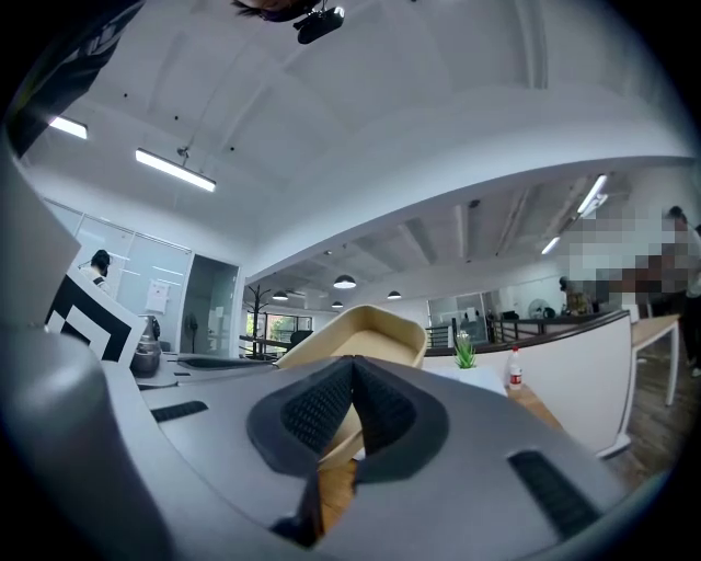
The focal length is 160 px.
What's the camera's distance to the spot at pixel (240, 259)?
288.4cm
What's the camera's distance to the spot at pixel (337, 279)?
363.2cm
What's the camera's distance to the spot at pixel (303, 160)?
227.5cm
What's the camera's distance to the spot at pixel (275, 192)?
273.1cm
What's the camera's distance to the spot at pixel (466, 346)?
33.3cm
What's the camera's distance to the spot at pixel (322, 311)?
632.7cm
